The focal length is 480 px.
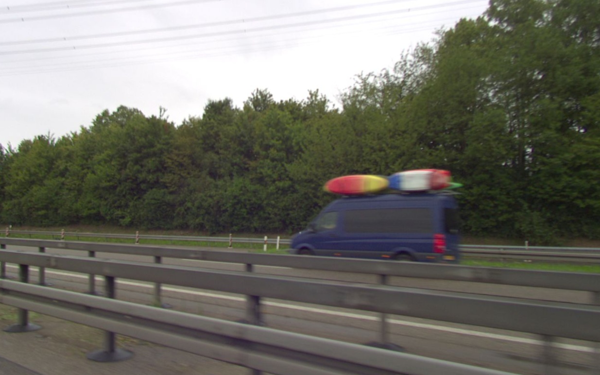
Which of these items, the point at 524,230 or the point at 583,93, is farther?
the point at 583,93

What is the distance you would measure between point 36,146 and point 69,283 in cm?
6216

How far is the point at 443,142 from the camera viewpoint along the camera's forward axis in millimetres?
36621

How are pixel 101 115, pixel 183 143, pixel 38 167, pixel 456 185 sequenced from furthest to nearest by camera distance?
pixel 101 115, pixel 38 167, pixel 183 143, pixel 456 185

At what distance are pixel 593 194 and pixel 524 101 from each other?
6.93m

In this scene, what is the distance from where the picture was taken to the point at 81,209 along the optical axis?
168ft

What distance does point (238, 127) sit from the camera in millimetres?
46940

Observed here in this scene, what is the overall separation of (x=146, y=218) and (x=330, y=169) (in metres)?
19.1

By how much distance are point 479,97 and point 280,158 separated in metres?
16.6

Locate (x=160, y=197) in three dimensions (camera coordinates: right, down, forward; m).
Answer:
(-13.64, 0.90, 45.95)

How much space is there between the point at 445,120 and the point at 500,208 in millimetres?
20992

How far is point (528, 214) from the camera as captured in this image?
46.1 feet

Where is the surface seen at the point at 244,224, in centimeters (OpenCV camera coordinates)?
(-492, 318, 4229)

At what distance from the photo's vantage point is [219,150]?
4961cm

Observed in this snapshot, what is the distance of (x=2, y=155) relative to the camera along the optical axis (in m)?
61.1

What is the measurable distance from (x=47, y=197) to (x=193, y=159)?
63.7ft

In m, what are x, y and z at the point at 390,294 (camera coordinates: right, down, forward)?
(1.96, 2.30, 11.00)

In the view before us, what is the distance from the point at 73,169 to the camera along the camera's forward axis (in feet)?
180

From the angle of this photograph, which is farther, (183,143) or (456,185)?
(183,143)

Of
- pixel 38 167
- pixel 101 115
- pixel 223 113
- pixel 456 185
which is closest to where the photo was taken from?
pixel 456 185

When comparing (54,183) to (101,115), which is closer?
(54,183)

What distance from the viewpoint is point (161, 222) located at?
4676 cm

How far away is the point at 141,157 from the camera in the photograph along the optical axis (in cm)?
4878
